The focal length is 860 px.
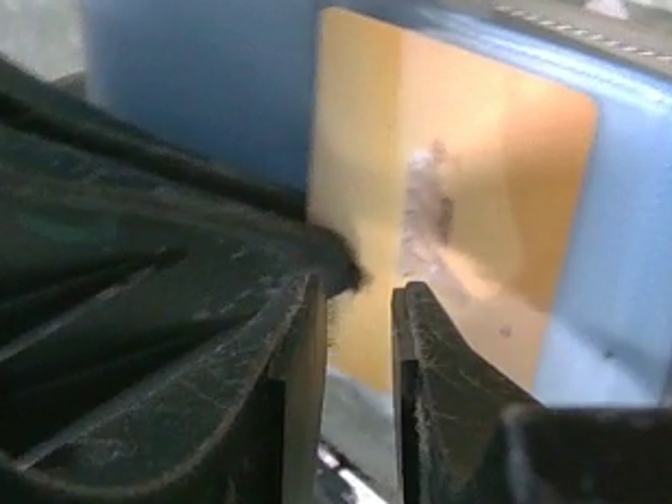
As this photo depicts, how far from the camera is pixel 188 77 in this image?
0.176 m

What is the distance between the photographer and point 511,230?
5.79 inches

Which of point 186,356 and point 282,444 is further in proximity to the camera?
point 186,356

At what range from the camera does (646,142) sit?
12.2 centimetres

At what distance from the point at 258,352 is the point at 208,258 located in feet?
0.173

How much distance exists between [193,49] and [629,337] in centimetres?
10.0

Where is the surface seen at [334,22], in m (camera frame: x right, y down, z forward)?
(0.000, -0.042, 0.154)

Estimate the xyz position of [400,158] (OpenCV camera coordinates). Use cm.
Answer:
(1.2, -1.7, 15.8)

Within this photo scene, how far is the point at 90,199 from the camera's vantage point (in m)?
0.142

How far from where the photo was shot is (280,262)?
0.552ft

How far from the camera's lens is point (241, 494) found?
0.096 metres

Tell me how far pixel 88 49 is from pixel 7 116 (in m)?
0.040

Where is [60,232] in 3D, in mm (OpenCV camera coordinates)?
(-47, -4, 150)

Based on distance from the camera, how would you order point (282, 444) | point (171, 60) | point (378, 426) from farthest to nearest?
point (378, 426) → point (171, 60) → point (282, 444)

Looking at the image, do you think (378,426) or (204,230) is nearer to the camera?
(204,230)

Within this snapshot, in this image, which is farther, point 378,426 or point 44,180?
point 378,426

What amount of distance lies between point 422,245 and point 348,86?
34mm

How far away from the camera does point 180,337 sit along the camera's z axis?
170 mm

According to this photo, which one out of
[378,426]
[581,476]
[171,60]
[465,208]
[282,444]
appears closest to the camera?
[581,476]

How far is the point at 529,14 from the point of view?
0.447 ft

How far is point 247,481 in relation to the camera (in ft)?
0.330

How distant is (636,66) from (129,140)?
0.302 ft

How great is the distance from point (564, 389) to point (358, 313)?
4.9cm
